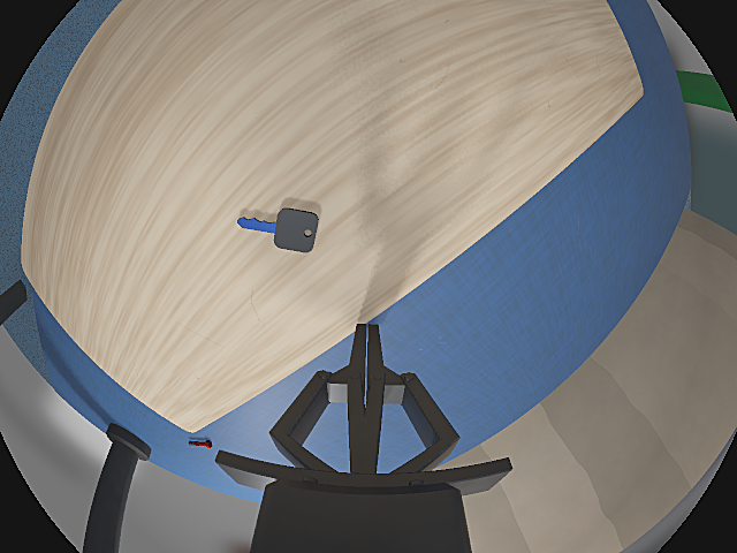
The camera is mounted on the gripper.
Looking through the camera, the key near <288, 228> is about 120 millimetres away.
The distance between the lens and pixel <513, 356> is 212 millimetres.
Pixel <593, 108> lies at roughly 106 millimetres from the camera.
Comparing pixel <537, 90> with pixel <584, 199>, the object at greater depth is pixel <584, 199>.
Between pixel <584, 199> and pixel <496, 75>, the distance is 127 millimetres.
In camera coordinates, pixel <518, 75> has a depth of 96 millimetres.
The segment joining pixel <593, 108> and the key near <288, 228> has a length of 246 millimetres.
